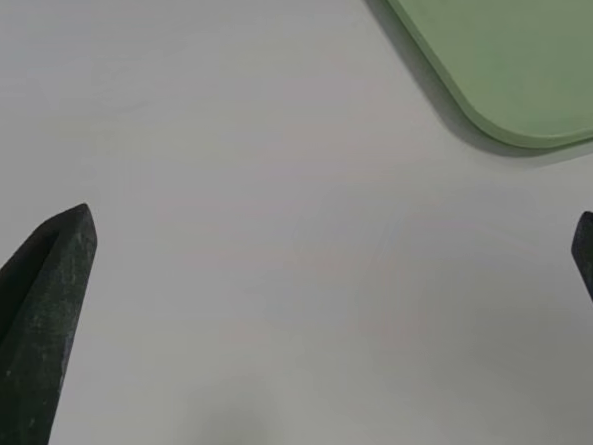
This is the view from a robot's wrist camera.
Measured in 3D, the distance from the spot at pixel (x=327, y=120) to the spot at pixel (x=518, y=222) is 0.101 m.
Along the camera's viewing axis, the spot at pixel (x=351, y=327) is 0.253 m out.
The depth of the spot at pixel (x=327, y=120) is 0.316 m.
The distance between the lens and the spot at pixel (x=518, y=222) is 0.286 m.
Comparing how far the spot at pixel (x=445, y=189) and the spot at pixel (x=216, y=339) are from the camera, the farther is the spot at pixel (x=445, y=189).
